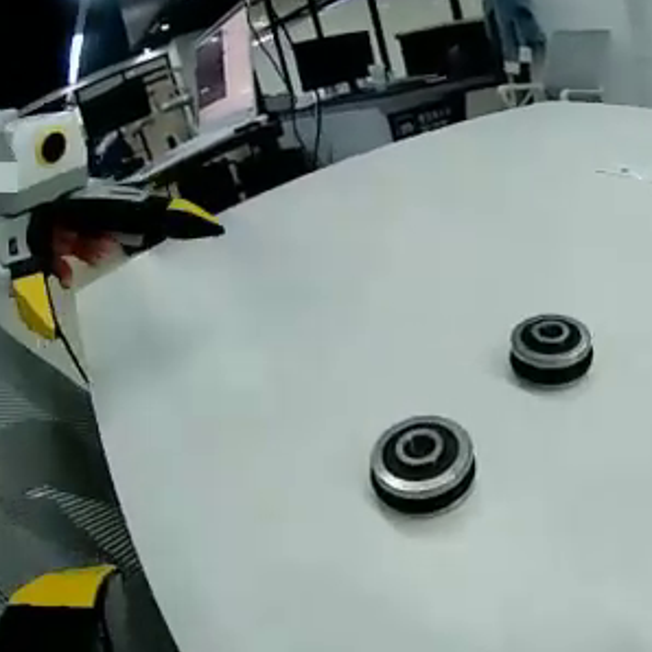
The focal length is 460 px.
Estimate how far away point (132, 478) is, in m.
0.238
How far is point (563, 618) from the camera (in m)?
0.132
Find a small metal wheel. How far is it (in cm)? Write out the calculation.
Pixel: (425, 456)
Opposite edges: (370, 464), (473, 464)
Size in the image = 473 - 370 = 103 px
True size ≈ 4.2 cm
Depth = focal length · true size / size in the image = 460 · 4.2 / 103 = 18.8 cm
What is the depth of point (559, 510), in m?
0.168
